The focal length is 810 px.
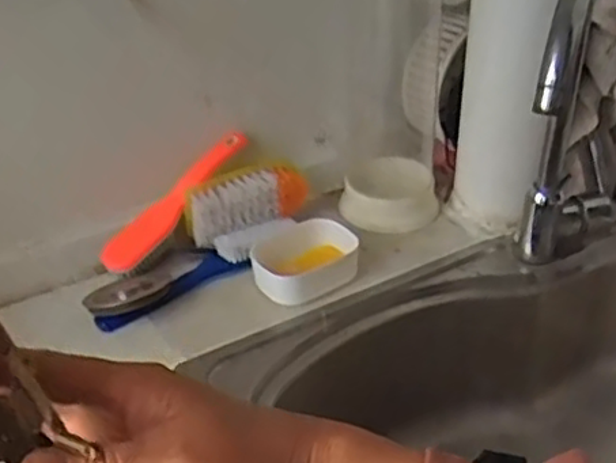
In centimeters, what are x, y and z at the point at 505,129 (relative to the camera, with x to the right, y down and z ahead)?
(20.9, -10.7, 85.8)

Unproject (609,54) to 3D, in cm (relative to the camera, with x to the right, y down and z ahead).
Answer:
(29.8, -17.4, 79.7)

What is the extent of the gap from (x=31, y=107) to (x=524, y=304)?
0.515 metres

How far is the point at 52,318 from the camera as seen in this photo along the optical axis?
0.784m

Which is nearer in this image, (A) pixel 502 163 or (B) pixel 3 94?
(B) pixel 3 94

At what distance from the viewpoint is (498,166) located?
2.949 feet

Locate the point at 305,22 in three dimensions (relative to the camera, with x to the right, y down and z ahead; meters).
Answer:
(-0.001, -0.208, 0.834)

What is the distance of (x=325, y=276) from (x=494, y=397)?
0.858ft

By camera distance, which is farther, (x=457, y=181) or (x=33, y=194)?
(x=457, y=181)

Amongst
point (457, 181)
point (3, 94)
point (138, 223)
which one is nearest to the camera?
point (3, 94)

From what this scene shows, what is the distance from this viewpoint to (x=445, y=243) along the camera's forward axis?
34.26 inches

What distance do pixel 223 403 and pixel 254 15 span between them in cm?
57.5

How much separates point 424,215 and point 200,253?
9.59 inches

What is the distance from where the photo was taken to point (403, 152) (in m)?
0.967

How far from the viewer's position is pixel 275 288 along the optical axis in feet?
2.563

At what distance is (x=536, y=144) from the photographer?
852 mm

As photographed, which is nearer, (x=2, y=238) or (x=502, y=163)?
(x=2, y=238)

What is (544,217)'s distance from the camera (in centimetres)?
80.5

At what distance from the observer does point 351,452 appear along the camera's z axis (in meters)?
0.338

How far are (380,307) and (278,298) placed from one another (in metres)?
0.101

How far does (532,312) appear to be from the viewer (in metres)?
0.857

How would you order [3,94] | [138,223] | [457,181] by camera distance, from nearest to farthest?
[3,94], [138,223], [457,181]

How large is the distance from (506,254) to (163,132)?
0.372m
